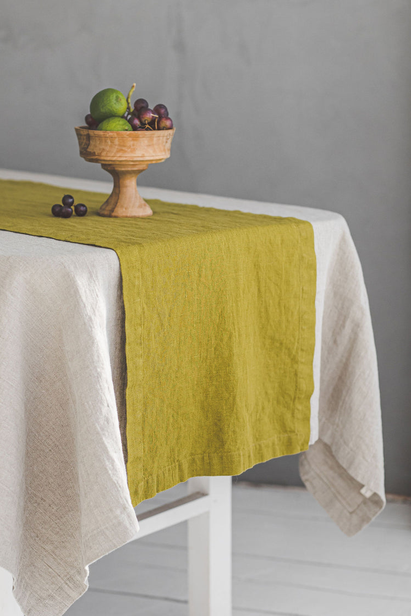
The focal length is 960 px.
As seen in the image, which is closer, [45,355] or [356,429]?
[45,355]

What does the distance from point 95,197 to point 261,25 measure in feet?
2.92

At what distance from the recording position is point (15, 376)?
3.99 ft

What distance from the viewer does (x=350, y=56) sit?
241 cm

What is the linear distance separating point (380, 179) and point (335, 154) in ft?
0.42

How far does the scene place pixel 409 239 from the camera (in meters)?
2.45

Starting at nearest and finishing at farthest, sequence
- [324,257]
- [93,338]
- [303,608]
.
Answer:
1. [93,338]
2. [324,257]
3. [303,608]

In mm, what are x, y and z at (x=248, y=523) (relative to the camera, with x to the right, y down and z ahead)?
(108, 535, 2376)

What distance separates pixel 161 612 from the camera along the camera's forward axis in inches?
75.4

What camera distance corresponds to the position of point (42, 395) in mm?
1272

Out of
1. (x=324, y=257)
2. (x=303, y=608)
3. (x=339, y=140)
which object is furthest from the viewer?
(x=339, y=140)

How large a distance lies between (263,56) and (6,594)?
1.57 m

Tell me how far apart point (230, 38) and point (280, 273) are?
1.14 meters

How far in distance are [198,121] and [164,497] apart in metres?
1.00

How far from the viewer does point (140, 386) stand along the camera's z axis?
1341 millimetres

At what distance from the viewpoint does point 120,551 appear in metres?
2.20

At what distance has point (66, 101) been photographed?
2624 mm

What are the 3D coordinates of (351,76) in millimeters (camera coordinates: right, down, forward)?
(360, -572, 2421)

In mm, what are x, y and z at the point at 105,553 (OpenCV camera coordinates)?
(-129, 315, 1225)

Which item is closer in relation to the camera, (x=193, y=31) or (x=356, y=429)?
(x=356, y=429)

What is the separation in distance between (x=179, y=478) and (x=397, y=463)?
4.12ft

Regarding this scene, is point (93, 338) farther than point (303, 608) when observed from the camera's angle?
No

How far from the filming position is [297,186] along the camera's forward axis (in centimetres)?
251
